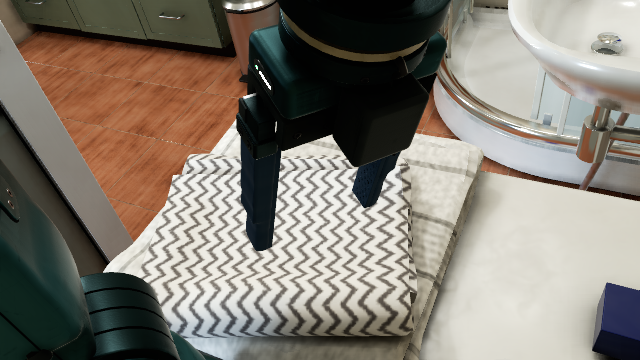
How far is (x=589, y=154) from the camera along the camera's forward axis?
3.759ft

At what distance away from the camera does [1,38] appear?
1005 millimetres

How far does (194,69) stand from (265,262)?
2229 mm

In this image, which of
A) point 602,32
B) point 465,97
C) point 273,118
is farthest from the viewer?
point 465,97

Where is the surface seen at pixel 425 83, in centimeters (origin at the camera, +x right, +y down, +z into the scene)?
(5.0, -4.6, 25.2)

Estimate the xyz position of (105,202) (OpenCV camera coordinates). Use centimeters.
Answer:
(-53.3, 5.6, 132.5)

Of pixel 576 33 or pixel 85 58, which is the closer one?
pixel 576 33

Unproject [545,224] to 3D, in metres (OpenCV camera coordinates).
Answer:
(0.239, 0.047, 0.564)

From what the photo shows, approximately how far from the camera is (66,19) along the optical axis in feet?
9.357

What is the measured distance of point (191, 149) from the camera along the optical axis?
6.972 ft

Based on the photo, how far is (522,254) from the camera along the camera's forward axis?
0.542 metres

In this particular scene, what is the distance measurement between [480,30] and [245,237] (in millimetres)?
2020

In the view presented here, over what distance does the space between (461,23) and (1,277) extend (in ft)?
7.502

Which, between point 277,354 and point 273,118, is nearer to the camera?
point 273,118

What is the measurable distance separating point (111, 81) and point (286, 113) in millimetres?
2621

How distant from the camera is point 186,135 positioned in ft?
7.208

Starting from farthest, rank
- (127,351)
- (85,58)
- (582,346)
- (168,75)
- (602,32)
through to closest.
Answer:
(85,58)
(168,75)
(602,32)
(582,346)
(127,351)

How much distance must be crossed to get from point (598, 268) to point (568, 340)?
8.9cm

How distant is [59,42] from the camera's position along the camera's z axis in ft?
9.801

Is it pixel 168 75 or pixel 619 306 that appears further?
pixel 168 75

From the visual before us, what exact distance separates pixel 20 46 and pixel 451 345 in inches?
127.99

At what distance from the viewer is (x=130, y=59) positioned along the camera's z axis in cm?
273.0

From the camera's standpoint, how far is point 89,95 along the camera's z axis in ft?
8.308
